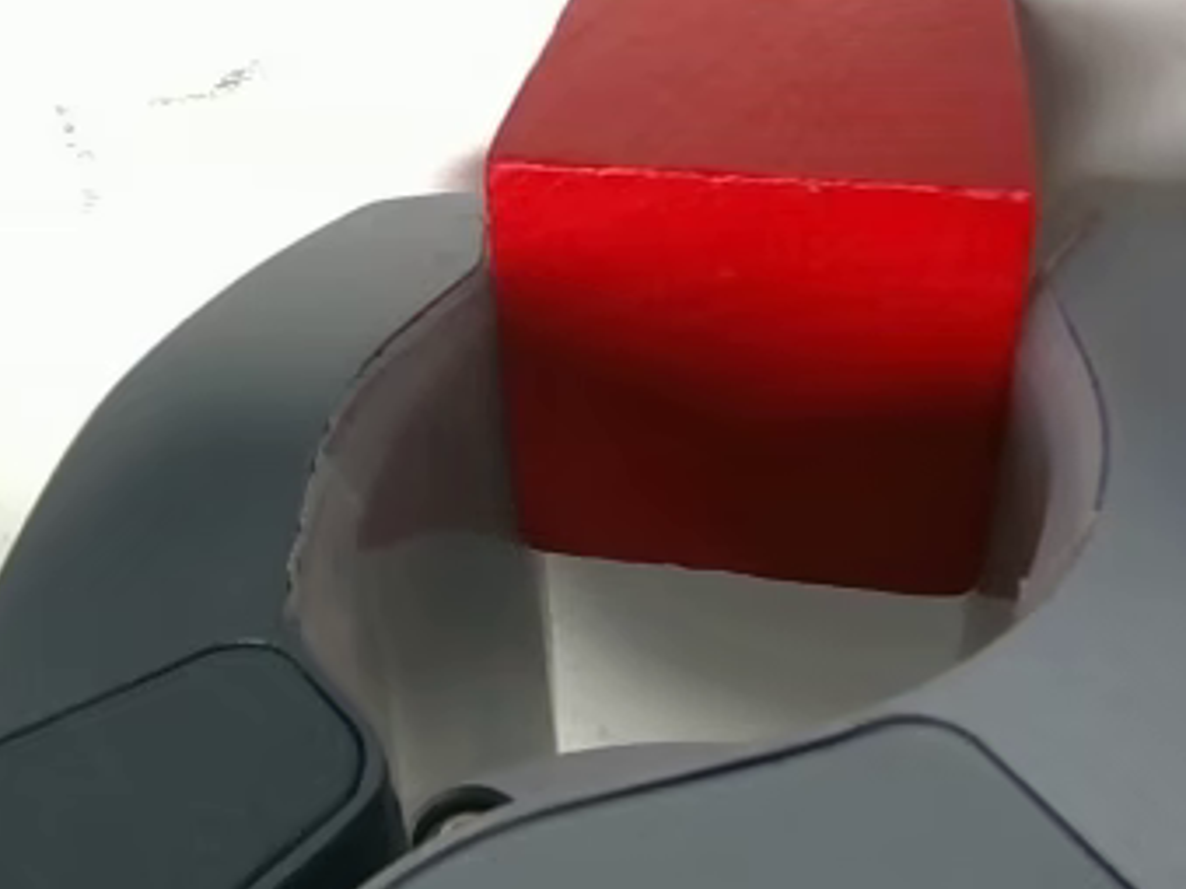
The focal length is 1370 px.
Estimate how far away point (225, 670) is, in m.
0.074
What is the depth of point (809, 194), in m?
0.095
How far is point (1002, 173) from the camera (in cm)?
9.4
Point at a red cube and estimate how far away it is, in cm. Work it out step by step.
Location: (760, 194)
Opposite edges: (490, 268), (1025, 290)
Size in the image = √((1025 - 490)² + (290 - 268)²) = 535 px
Actual size ≈ 3.9 cm
Depth = focal length × actual size / size in the image = 1370 × 3.9 / 535 = 10.0 cm
